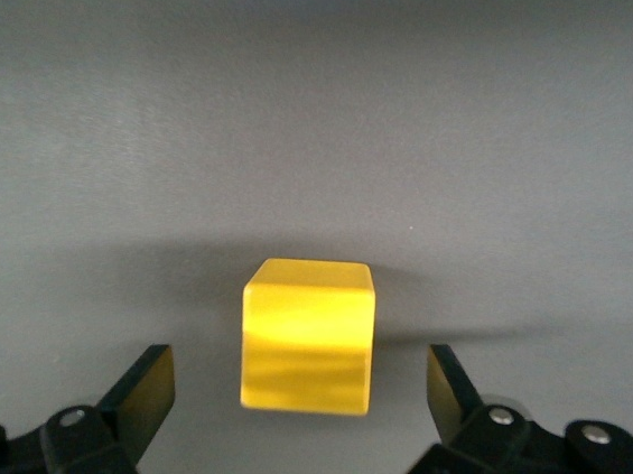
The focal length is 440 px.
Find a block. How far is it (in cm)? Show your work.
Pixel: (307, 334)
Opposite edges: (242, 333), (373, 340)
Apparent span = √((373 - 242)² + (340 - 333)²) = 131 px
Real span ≈ 4.7 cm
Depth = focal length × real span / apparent span = 440 × 4.7 / 131 = 15.8 cm
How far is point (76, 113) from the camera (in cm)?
21.1
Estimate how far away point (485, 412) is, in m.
0.105
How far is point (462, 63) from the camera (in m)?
0.201
